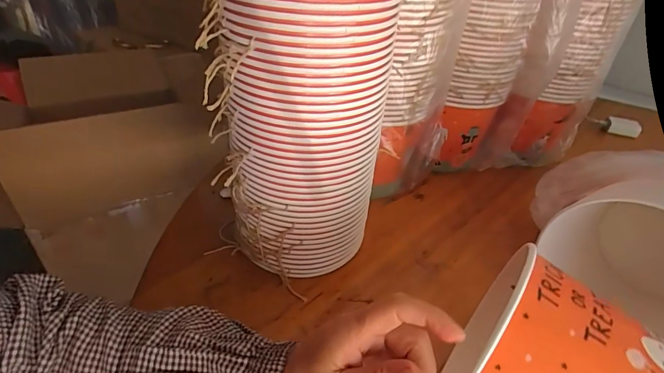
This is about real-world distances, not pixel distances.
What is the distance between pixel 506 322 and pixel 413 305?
0.189 feet

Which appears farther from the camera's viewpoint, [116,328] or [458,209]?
[458,209]

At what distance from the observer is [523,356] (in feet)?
0.725

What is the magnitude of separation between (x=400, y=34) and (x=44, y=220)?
0.779 m

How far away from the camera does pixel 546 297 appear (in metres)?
0.238

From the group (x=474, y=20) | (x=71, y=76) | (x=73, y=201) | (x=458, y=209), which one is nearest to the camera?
(x=474, y=20)

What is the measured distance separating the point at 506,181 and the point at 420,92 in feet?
0.904

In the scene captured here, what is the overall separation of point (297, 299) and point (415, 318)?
21.0 cm

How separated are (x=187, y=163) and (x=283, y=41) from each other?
512 mm

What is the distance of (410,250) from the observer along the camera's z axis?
48.0 cm

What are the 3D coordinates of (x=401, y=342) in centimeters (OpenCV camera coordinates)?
(4.5, 10.0, 23.8)

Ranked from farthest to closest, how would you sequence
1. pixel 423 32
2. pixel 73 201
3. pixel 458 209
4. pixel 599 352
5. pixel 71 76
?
pixel 71 76 > pixel 73 201 > pixel 458 209 > pixel 423 32 > pixel 599 352

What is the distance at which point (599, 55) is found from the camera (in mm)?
553

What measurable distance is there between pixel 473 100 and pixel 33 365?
0.573m

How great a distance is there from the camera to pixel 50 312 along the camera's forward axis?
291 millimetres

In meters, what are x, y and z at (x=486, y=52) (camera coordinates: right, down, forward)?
(0.210, -0.182, 0.504)

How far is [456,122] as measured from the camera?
57.7 cm

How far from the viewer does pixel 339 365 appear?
0.233 m

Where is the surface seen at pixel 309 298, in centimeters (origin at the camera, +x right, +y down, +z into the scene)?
(-2.5, 12.4, 41.0)

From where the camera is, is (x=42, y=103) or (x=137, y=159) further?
(x=42, y=103)

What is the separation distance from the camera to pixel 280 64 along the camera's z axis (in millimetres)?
291

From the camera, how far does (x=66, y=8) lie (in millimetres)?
1550

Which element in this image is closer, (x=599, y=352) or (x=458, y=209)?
(x=599, y=352)
